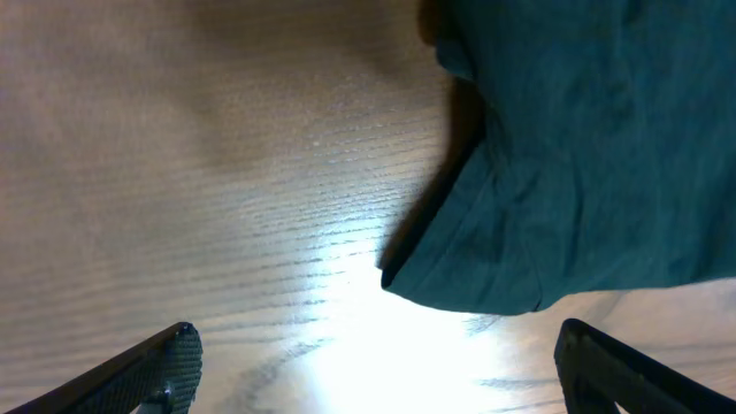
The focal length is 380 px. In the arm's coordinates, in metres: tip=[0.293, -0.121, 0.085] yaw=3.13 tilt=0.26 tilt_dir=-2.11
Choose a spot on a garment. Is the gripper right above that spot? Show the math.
Garment: at (587, 207)
Going straight down, the gripper lands at: (343, 231)
Gap right in the image: about 0.117 m
Gap up in the image: about 0.014 m
Image right, in the arm's axes = (cos(yaw), sin(yaw)) = (cos(3.13), sin(3.13)) = (-1.000, 0.012)
Image up, in the arm's axes = (-sin(yaw), cos(yaw)) = (-0.012, -1.000)
Move = gap right * image right + gap up * image up = 0.117 * (-1.000, 0.012) + 0.014 * (-0.012, -1.000) = (-0.117, -0.013) m
Target = tip + move = (0.293, -0.121) + (-0.117, -0.013) = (0.176, -0.134) m
Length of the move = sqrt((-0.117)^2 + (-0.013)^2) = 0.118 m
Lined up (within 0.02 m)? 0.118 >= 0.02, so no
